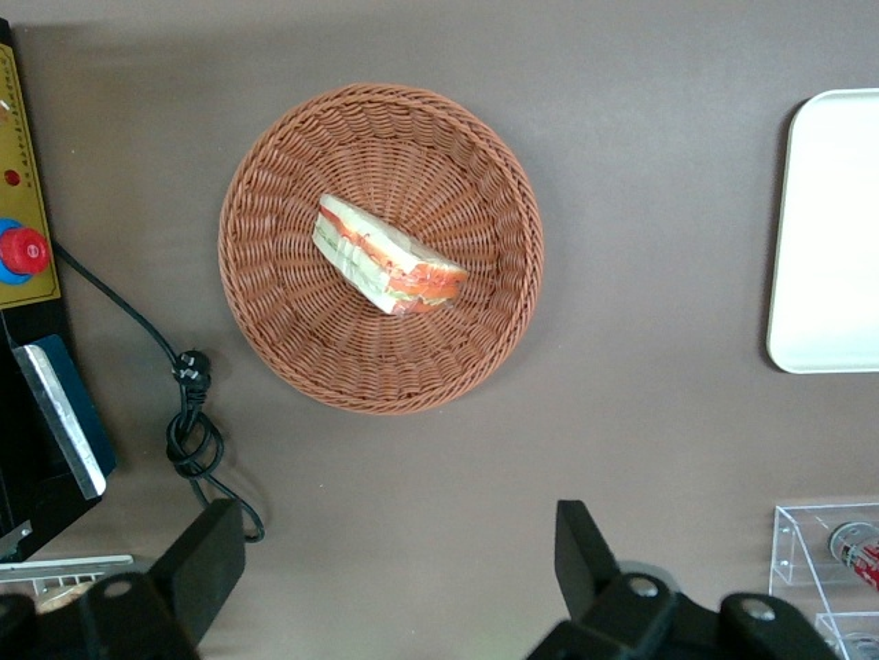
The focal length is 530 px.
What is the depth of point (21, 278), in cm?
47.6
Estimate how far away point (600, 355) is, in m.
0.544
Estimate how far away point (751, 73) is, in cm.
48.2
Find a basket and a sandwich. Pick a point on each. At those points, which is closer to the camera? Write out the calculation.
Basket: pixel (275, 330), depth: about 51.5 cm
Sandwich: pixel (385, 256), depth: about 41.9 cm
Comparison: 41.9 < 51.5
Closer to the camera: sandwich
